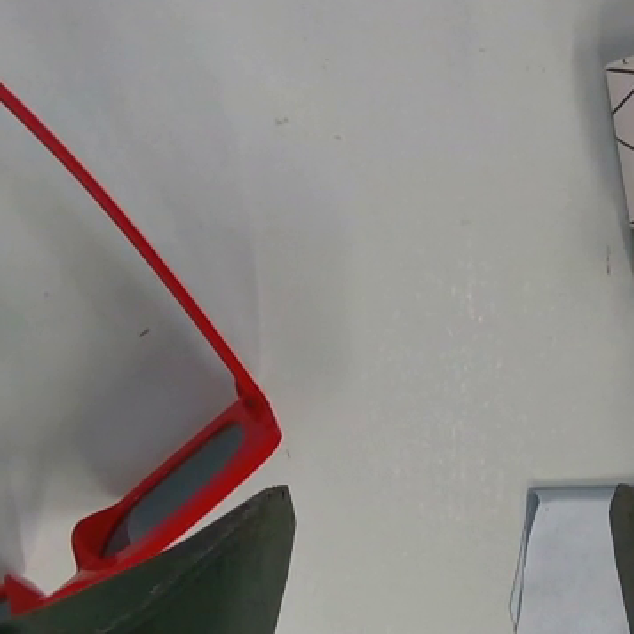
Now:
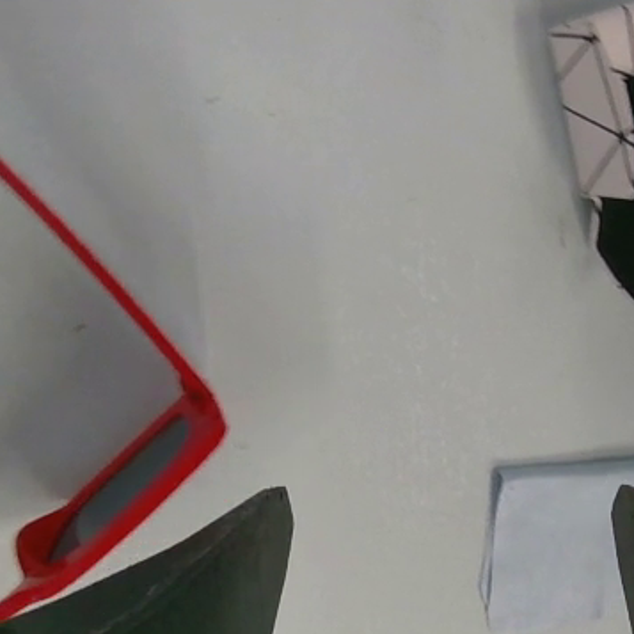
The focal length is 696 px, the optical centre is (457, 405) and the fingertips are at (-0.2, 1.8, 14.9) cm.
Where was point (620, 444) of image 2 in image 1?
out of view
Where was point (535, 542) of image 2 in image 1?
[566, 564]
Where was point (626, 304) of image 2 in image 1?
out of view
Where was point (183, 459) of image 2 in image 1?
[236, 464]
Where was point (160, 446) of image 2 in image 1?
[214, 450]
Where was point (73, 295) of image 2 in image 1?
[141, 302]
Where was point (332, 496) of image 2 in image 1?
[372, 507]
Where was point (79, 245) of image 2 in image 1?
[150, 252]
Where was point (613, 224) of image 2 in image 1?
out of view
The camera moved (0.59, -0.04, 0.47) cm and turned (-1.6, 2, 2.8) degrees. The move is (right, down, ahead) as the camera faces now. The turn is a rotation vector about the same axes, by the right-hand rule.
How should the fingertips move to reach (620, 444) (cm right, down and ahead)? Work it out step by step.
Same point in image 1: out of view, so can't triangulate
Depth by eye ≈ 27.4 cm
Right of the camera = (x - centre x) × depth / focal length = (620 - 457) × 27.4 / 696 = 6.4 cm
Down from the camera = (y - centre y) × depth / focal length = (444 - 405) × 27.4 / 696 = 1.5 cm
From the fingertips = (right, down, depth) - fingertips = (6.4, 1.5, 27.4) - (-0.2, 1.8, 14.9) = (6.6, -0.3, 12.5) cm
Between the fingers? no
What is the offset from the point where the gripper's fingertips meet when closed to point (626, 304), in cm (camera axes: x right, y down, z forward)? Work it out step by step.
Same point in image 1: out of view, so can't triangulate
Depth by eye ≈ 25.7 cm
Right of the camera = (x - centre x) × depth / focal length = (626 - 457) × 25.7 / 696 = 6.2 cm
Down from the camera = (y - centre y) × depth / focal length = (304 - 405) × 25.7 / 696 = -3.7 cm
From the fingertips = (right, down, depth) - fingertips = (6.2, -3.7, 25.7) - (-0.2, 1.8, 14.9) = (6.4, -5.5, 10.8) cm
Between the fingers? no
